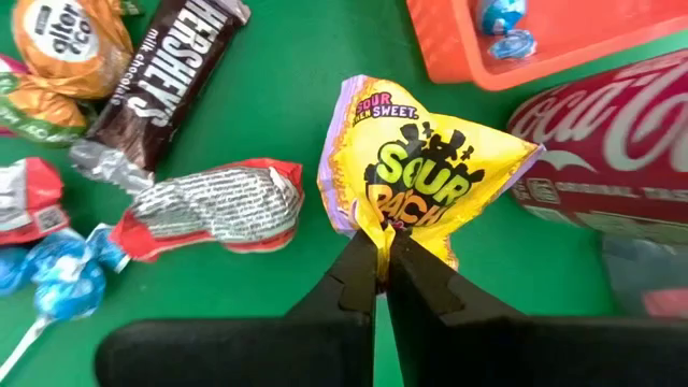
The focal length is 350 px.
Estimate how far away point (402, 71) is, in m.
0.159
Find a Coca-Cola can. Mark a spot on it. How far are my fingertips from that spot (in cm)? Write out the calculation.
Where the fingertips would meet: pixel (373, 252), depth: about 10.9 cm
Coca-Cola can: pixel (605, 183), depth: about 11.3 cm
Forward = object depth - fingertip depth = 11.3 - 10.9 = 0.4 cm
Right of the fingertips: about 7.7 cm
Down from the fingertips: about -2.2 cm
Distance = sqrt(forward^2 + right^2 + down^2) = sqrt(0.4^2 + 7.7^2 + (-2.2)^2) = 8.0 cm
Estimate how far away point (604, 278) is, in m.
0.187
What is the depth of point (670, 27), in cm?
11.5
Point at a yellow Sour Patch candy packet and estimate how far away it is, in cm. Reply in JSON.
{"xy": [419, 166], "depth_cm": 9.5}
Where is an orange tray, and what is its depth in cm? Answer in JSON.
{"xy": [584, 30], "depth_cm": 17.0}
